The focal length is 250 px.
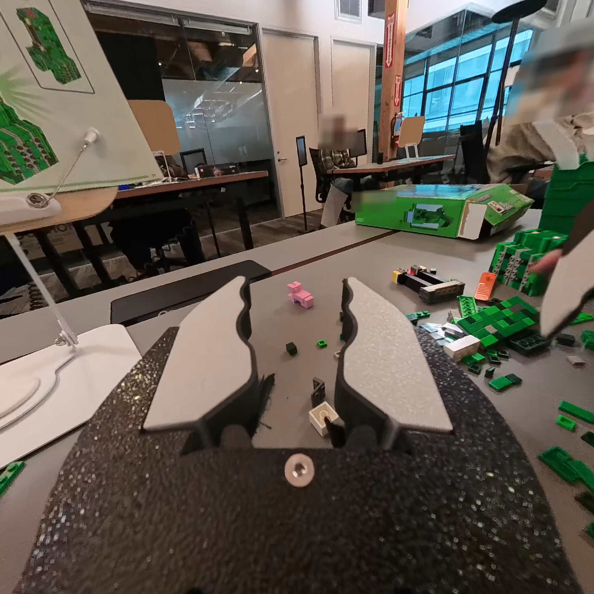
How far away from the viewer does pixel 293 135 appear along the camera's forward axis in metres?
3.864

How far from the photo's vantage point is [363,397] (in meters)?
0.068

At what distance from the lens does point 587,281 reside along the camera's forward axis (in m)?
0.154

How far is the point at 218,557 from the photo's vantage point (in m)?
0.039

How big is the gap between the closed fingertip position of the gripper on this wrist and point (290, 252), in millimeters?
403

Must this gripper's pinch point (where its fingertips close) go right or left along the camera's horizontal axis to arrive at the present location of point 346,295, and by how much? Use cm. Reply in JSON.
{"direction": "right", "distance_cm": 2.4}

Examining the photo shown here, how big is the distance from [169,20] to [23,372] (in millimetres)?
4120

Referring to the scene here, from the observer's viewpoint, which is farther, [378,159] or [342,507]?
[378,159]

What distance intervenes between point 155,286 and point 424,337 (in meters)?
0.469

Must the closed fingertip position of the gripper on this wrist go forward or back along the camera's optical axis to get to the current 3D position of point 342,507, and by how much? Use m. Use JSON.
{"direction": "back", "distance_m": 0.099}

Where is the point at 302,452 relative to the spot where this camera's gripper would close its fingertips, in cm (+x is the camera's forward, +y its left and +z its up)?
(-9.1, -0.1, -4.2)

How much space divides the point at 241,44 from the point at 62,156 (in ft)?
13.996

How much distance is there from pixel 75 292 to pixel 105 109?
1.766 metres

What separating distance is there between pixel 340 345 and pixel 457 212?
40.9 cm

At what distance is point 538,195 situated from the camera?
1268 mm

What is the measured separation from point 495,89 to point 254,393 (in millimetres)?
6378

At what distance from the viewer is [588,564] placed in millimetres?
114

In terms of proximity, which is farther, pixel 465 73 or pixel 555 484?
pixel 465 73

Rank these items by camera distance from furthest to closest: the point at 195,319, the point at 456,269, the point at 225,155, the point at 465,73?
1. the point at 465,73
2. the point at 225,155
3. the point at 456,269
4. the point at 195,319

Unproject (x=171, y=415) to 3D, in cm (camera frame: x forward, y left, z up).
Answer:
(6.3, 3.2, -3.0)

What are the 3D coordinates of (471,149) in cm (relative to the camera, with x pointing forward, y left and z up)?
(182.5, -127.9, 108.2)

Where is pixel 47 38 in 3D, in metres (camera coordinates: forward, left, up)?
(0.217, 0.217, 0.225)

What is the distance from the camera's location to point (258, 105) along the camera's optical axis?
348.5cm

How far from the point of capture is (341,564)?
0.127 feet

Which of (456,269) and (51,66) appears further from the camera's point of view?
(456,269)

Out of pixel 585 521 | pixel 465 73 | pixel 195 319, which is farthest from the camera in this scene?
pixel 465 73

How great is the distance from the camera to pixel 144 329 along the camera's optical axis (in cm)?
32.4
